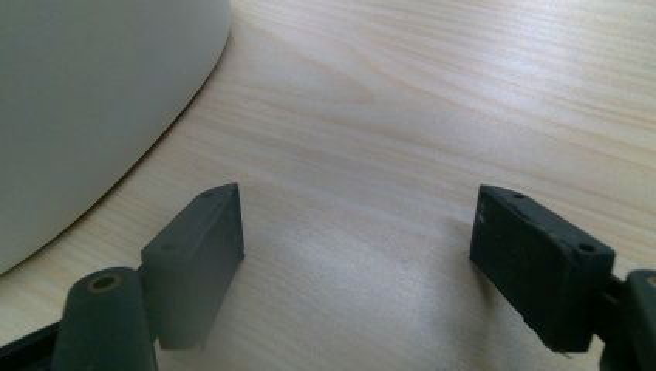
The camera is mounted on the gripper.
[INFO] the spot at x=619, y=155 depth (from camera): 12.6 cm
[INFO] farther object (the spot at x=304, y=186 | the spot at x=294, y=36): the spot at x=294, y=36
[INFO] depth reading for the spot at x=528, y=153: 12.7 cm
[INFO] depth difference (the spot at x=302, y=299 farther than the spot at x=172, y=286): 4.1 cm
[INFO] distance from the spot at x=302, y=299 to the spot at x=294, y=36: 11.9 cm
